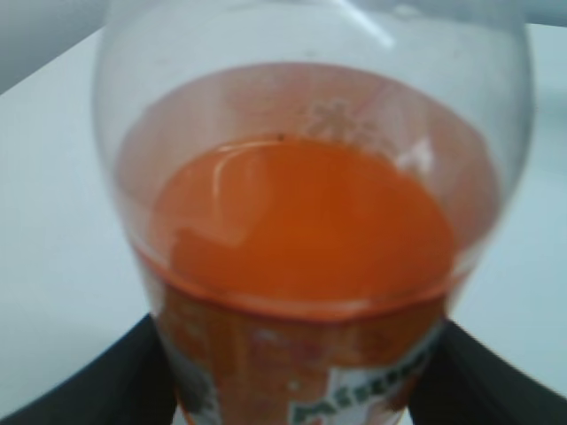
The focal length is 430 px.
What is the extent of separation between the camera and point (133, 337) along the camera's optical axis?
0.307 feet

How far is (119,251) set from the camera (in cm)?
26.5

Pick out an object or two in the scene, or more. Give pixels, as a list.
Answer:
- bottle (301, 221)

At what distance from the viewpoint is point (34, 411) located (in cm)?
6.9

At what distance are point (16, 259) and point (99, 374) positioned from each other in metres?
0.22

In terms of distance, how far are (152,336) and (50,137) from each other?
1.032 ft

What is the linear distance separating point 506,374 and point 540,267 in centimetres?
20.0

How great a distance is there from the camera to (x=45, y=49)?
51.3 centimetres

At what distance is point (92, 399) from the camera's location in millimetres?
72

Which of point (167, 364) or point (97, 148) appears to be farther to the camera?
point (97, 148)

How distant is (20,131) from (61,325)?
205 mm

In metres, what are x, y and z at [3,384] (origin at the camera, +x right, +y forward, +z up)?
(-0.128, 0.201, -0.086)

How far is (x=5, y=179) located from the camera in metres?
0.31

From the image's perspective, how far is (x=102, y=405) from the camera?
7.1 cm

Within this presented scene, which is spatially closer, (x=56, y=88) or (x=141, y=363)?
(x=141, y=363)

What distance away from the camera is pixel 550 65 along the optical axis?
0.43 metres

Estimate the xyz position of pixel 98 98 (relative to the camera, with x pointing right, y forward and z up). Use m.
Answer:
(-0.159, 0.379, 0.086)

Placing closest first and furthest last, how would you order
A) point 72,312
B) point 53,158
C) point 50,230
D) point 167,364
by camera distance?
point 167,364 → point 72,312 → point 50,230 → point 53,158
